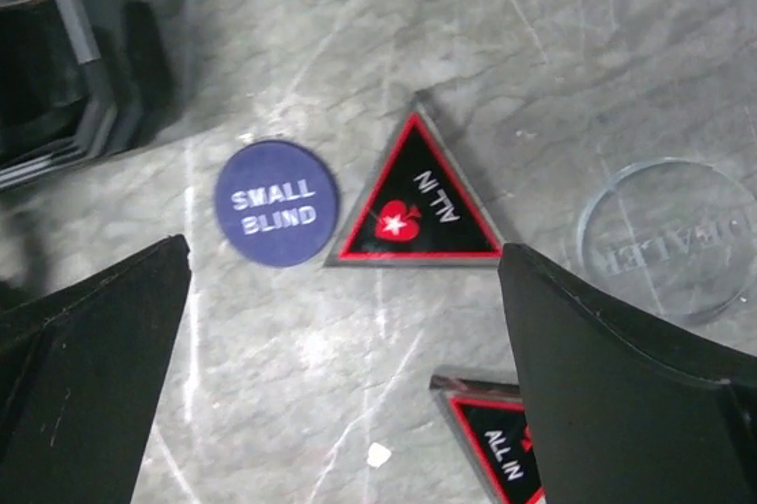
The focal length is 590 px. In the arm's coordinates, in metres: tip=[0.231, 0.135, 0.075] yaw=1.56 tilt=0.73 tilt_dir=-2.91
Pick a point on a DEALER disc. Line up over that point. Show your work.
DEALER disc: at (672, 239)
Where the gripper would land: (387, 201)
Offset right in the picture ≈ 0.096 m
Offset up in the picture ≈ -0.011 m
Picture right, in the arm's axes = (cos(yaw), sin(yaw)) = (cos(1.56), sin(1.56)) = (0.011, 1.000)
Picture up, in the arm's axes = (-sin(yaw), cos(yaw)) = (-1.000, 0.011)
Move = offset right · picture right + offset up · picture up = 0.096 · (0.011, 1.000) + (-0.011) · (-1.000, 0.011) = (0.012, 0.096) m
Goal = tip + move = (0.231, 0.135) + (0.012, 0.096) = (0.243, 0.231) m
Distance to move = √(0.012² + 0.096²) = 0.097 m
Lined up before the move (within 0.02 m)? 0.097 ≥ 0.02, so no
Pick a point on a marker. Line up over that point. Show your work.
Marker: at (414, 211)
Where the gripper would land: (387, 201)
Offset right in the picture ≈ 0.009 m
Offset up in the picture ≈ -0.003 m
Picture right, in the arm's axes = (cos(yaw), sin(yaw)) = (cos(1.56), sin(1.56)) = (0.011, 1.000)
Picture up, in the arm's axes = (-sin(yaw), cos(yaw)) = (-1.000, 0.011)
Move = offset right · picture right + offset up · picture up = 0.009 · (0.011, 1.000) + (-0.003) · (-1.000, 0.011) = (0.003, 0.009) m
Goal = tip + move = (0.231, 0.135) + (0.003, 0.009) = (0.234, 0.144) m
Distance to move = √(0.003² + 0.009²) = 0.009 m
Lined up before the move (within 0.02 m)? 0.009 < 0.02, so yes
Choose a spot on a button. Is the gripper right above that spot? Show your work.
Button: at (276, 202)
Where the gripper would land: (387, 201)
Offset right in the picture ≈ -0.042 m
Offset up in the picture ≈ -0.002 m
Picture right, in the arm's axes = (cos(yaw), sin(yaw)) = (cos(1.56), sin(1.56)) = (0.011, 1.000)
Picture up, in the arm's axes = (-sin(yaw), cos(yaw)) = (-1.000, 0.011)
Move = offset right · picture right + offset up · picture up = -0.042 · (0.011, 1.000) + (-0.002) · (-1.000, 0.011) = (0.002, -0.042) m
Goal = tip + move = (0.231, 0.135) + (0.002, -0.042) = (0.233, 0.093) m
Distance to move = √(0.002² + (-0.042)²) = 0.042 m
Lined up (within 0.02 m)? 0.042 ≥ 0.02, so no
